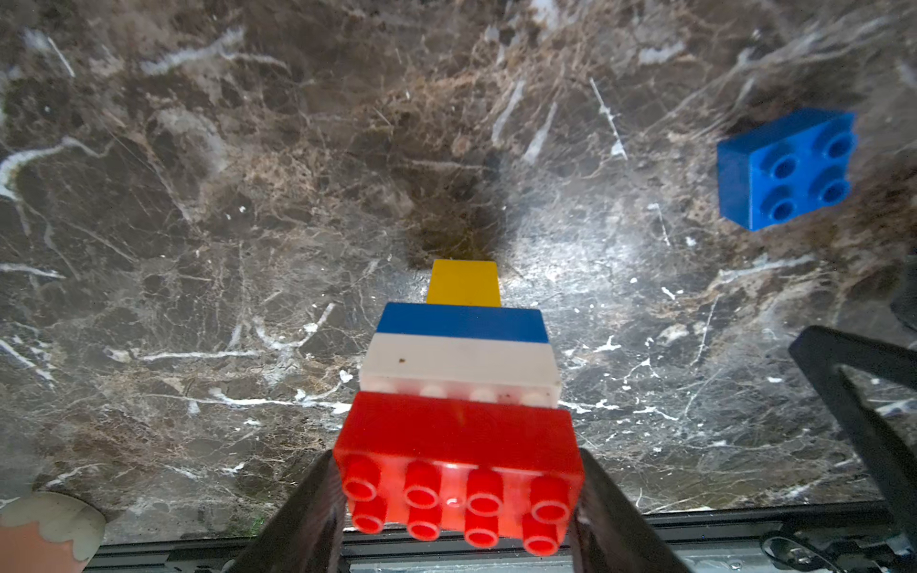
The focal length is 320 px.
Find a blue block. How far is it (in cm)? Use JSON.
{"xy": [781, 165], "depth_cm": 11.9}
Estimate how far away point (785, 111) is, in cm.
12.7
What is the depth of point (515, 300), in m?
0.18
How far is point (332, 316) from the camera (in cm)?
18.8
